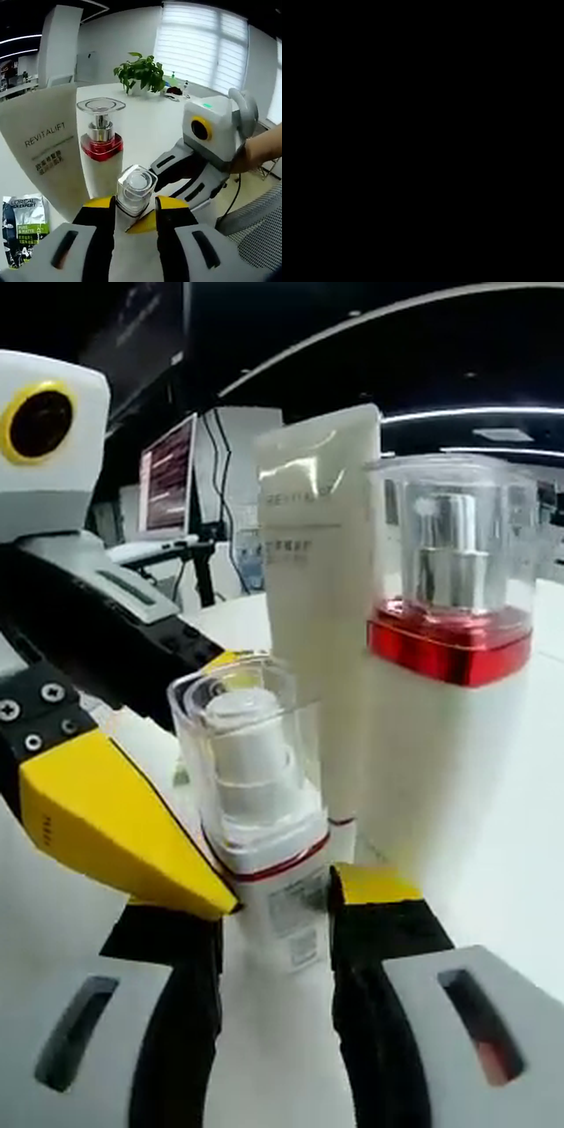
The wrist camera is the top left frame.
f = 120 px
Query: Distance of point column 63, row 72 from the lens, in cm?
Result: 208.7
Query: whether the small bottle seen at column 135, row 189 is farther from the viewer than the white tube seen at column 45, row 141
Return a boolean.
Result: True
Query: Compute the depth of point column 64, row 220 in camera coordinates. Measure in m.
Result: 0.141
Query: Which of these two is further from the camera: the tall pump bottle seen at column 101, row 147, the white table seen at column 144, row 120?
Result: white table
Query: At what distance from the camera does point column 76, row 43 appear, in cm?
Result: 189.8
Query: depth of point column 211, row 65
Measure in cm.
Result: 160.1
